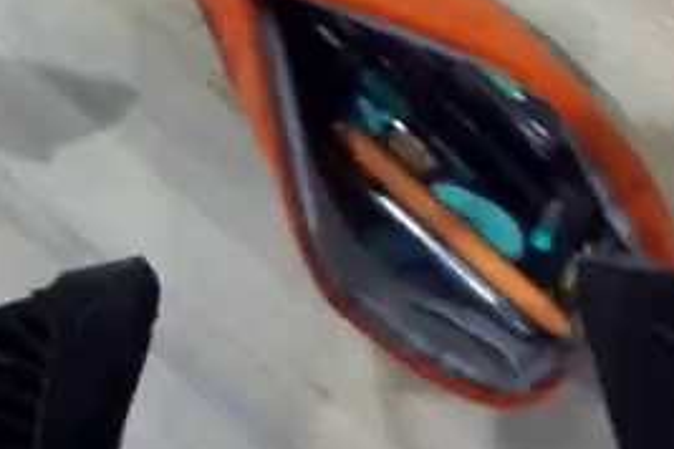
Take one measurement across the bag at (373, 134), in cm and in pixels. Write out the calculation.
Physical size ≈ 9.5 cm
Edge pixels: (290, 216), (503, 7)
Size in pixels = √((503 - 290)² + (216 - 7)²) = 298 px
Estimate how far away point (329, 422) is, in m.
0.403
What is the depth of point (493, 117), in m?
0.345
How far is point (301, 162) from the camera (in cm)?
30.1
